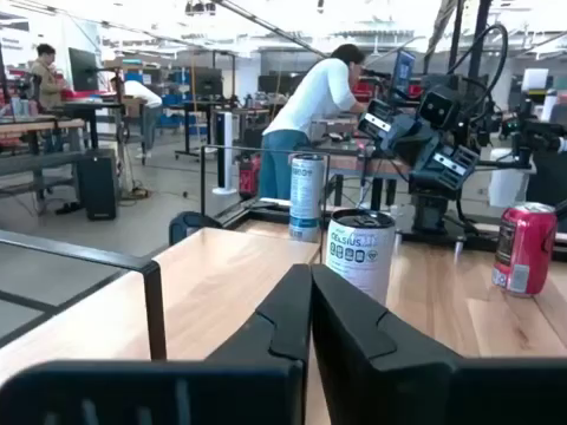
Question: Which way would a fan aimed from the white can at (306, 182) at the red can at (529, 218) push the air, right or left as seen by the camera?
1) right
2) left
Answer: 1) right

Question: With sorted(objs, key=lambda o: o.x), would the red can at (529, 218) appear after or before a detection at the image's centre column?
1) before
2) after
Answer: 2) after

